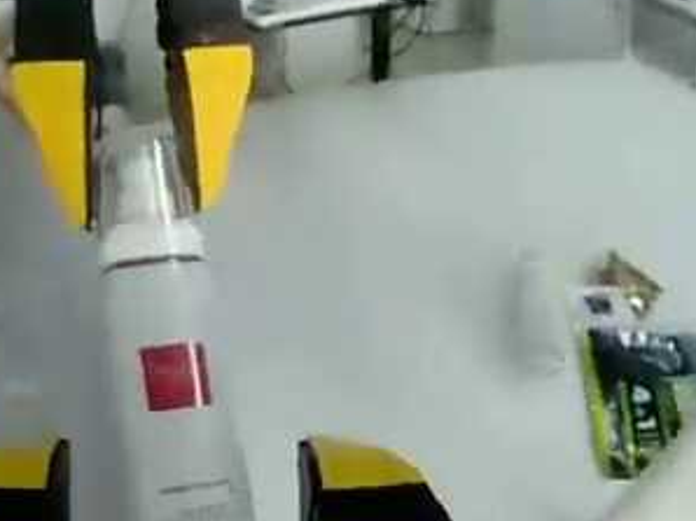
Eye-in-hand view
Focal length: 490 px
**Question:** For this image, determine the depth of point (351, 360).
[A] 15.6 cm [B] 30.7 cm
**Answer:** [B] 30.7 cm

**Question:** So how much further back is point (554, 160) than point (232, 276), then?
[A] 36.7 cm [B] 18.8 cm
**Answer:** [B] 18.8 cm

**Question:** How far is point (465, 330) from where the picture was taken?
[A] 71.7 cm [B] 153.3 cm [C] 327.6 cm [D] 33.5 cm
**Answer:** [D] 33.5 cm

**Question:** Judging by depth only, is point (486, 164) nearer to the viewer than point (230, 22)?
[A] Yes [B] No
**Answer:** [B] No

